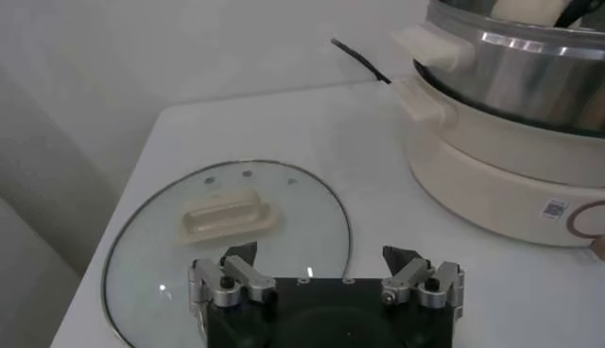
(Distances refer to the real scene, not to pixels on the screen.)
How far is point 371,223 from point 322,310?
244 mm

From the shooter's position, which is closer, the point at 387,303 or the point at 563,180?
the point at 387,303

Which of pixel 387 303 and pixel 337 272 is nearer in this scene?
pixel 387 303

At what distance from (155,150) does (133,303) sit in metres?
0.280

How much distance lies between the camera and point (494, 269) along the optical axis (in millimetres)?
321

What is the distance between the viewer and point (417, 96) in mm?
335

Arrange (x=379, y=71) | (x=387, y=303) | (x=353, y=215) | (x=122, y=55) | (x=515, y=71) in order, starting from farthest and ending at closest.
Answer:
1. (x=379, y=71)
2. (x=122, y=55)
3. (x=353, y=215)
4. (x=515, y=71)
5. (x=387, y=303)

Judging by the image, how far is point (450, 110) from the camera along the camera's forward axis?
0.309m

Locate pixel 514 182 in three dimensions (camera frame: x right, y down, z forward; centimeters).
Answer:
(20.7, 0.3, 30.1)

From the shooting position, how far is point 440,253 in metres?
0.338

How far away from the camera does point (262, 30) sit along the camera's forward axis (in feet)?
1.840

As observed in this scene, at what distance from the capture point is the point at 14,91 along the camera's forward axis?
1.819 ft

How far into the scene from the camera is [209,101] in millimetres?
630

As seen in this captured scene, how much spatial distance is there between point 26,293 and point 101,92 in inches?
15.91

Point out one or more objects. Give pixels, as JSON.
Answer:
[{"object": "glass lid", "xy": [227, 222]}]

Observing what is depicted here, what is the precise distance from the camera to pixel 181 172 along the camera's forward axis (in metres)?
0.466

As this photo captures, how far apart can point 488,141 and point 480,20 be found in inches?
4.25

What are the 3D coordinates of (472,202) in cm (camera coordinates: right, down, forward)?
(18.8, 2.6, 34.5)
